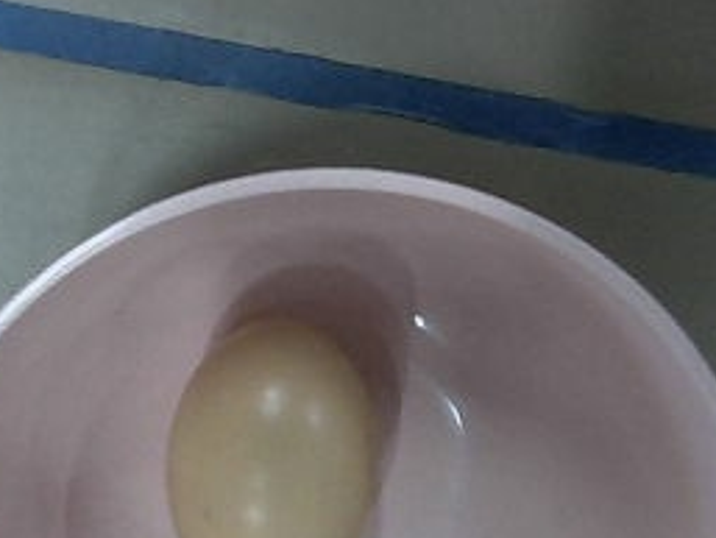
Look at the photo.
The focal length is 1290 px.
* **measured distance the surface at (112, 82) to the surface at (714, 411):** 5.4 in.
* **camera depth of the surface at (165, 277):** 9.8 in.
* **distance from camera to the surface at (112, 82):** 10.5 in.
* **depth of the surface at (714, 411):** 8.5 in.
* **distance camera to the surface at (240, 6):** 10.5 in.
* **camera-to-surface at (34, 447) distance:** 9.8 in.
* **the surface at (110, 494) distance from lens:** 10.7 in.
